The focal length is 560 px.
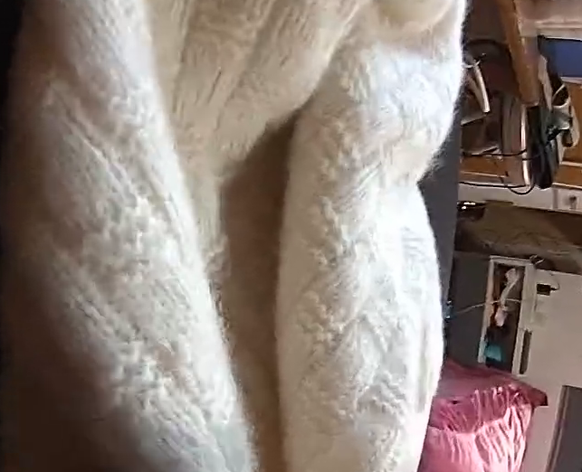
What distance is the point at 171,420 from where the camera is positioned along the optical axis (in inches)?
4.17

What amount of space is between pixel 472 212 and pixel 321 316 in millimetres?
2481

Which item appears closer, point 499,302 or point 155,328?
point 155,328

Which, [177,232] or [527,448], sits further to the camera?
[527,448]

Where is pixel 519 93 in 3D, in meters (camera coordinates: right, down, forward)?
(0.537, -0.354, 1.212)

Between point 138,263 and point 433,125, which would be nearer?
point 138,263

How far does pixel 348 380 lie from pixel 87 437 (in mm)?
80

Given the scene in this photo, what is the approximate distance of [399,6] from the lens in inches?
7.00

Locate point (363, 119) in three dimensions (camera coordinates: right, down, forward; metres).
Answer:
(0.023, -0.037, 0.172)

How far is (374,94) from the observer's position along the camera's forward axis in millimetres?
175

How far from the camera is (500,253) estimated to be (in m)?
2.56

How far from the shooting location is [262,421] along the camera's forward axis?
0.518 feet

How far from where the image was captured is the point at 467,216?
2565 millimetres

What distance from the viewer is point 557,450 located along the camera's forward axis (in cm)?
232.9

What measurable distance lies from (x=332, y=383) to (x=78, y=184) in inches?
3.64

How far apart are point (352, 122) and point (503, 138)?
1.49 metres

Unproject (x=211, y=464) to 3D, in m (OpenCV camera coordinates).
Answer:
(-0.017, 0.049, 0.112)

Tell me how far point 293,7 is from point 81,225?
3.21 inches

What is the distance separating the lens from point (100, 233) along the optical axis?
0.339 ft

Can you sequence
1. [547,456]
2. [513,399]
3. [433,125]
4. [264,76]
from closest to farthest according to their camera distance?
[264,76], [433,125], [513,399], [547,456]

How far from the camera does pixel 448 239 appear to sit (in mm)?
536

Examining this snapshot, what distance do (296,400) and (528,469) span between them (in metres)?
2.69

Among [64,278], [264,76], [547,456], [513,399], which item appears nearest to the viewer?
[64,278]
